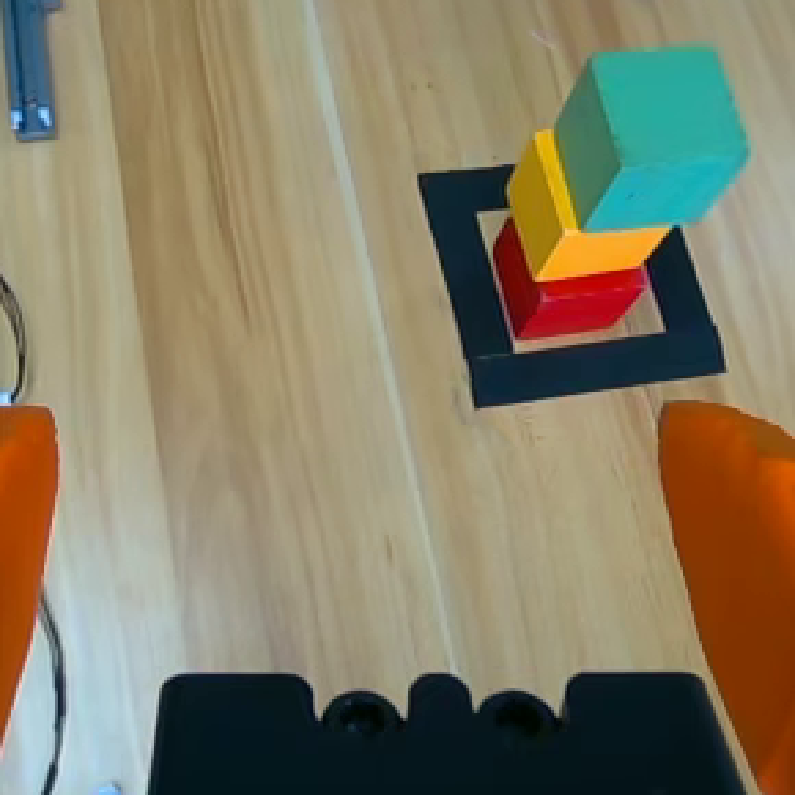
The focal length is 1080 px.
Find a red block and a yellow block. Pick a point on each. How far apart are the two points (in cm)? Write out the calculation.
Red block: pixel (571, 305), depth: about 39.0 cm
Yellow block: pixel (566, 250), depth: about 35.7 cm
Offset across the image: about 1.9 cm
Depth offset = 39.0 - 35.7 = 3.3 cm
Straight-line distance = sqrt(offset across the image^2 + depth offset^2) = sqrt(1.9^2 + 3.3^2) = 3.8 cm
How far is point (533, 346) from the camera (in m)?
0.42
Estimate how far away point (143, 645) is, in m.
0.37
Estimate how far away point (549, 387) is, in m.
0.41
